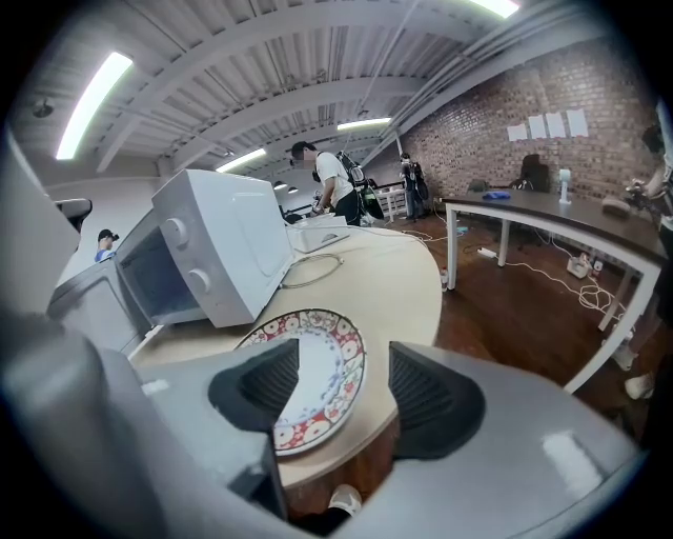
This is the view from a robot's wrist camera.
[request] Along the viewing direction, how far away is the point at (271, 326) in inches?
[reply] roughly 9 inches
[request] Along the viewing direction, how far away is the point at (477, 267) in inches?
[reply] roughly 50 inches
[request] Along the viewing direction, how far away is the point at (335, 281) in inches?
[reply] roughly 13 inches
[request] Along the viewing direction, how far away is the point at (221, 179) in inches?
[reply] roughly 8 inches
